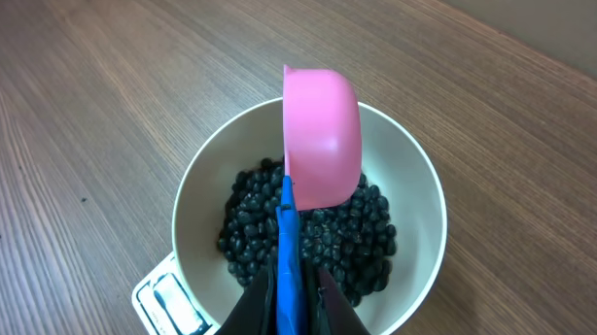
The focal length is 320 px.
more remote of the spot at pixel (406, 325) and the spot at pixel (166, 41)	the spot at pixel (166, 41)
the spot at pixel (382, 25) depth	38.8 cm
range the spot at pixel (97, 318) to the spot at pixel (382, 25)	43.6 cm
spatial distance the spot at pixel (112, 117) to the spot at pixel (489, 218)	42.2 cm
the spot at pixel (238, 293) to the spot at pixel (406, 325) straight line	13.6 cm
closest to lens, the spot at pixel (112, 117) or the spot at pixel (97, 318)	the spot at pixel (97, 318)
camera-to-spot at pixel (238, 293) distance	21.7 cm
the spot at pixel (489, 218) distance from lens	27.5 cm
